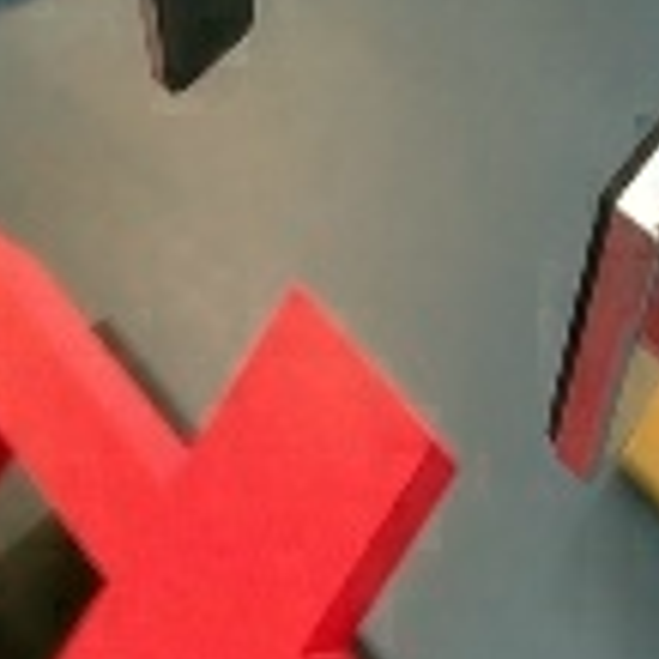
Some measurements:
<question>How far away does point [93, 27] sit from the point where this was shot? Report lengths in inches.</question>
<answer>12.9 in</answer>
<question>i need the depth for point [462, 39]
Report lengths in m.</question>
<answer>0.370 m</answer>
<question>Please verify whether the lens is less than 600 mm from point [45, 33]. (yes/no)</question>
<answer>Yes</answer>
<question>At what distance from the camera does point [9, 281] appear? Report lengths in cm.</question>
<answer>16.8 cm</answer>
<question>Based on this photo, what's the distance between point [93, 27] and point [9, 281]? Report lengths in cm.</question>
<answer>17.5 cm</answer>
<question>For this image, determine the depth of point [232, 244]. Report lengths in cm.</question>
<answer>28.8 cm</answer>
